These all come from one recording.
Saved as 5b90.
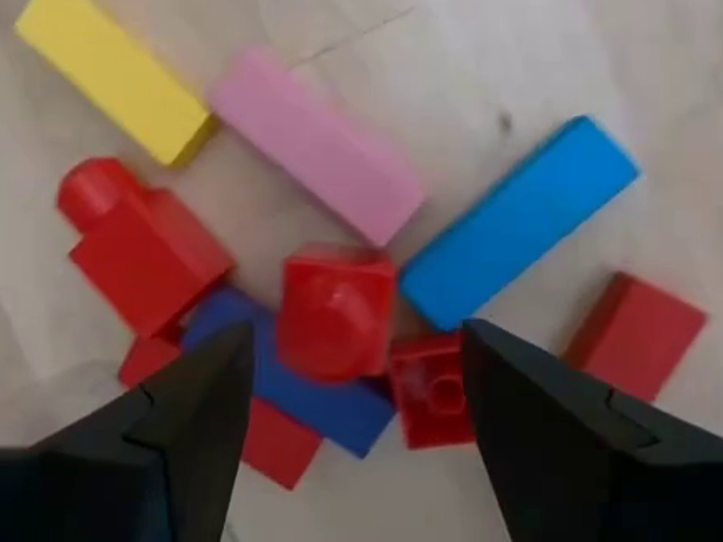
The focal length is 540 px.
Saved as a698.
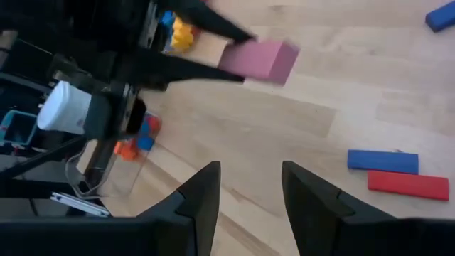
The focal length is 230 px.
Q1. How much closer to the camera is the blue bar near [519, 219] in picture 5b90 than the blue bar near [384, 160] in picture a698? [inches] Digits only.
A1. 5.1

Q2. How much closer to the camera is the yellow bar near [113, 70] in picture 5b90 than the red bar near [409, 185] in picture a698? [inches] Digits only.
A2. 3.6

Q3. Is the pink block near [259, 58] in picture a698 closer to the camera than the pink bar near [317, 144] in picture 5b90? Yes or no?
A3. yes

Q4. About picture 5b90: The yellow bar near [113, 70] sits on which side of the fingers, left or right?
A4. left

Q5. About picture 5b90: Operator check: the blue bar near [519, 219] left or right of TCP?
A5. right

